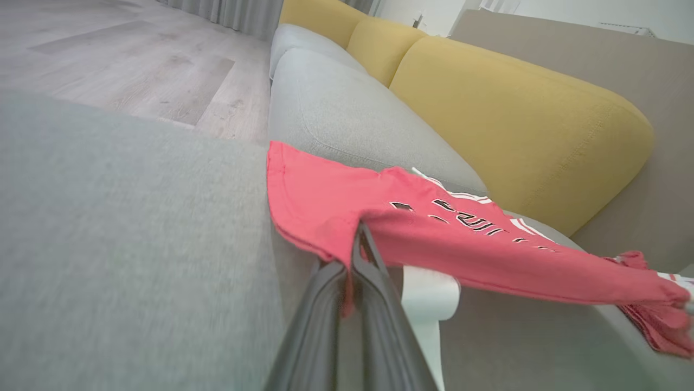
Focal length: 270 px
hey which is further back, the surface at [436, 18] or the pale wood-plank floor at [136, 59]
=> surface at [436, 18]
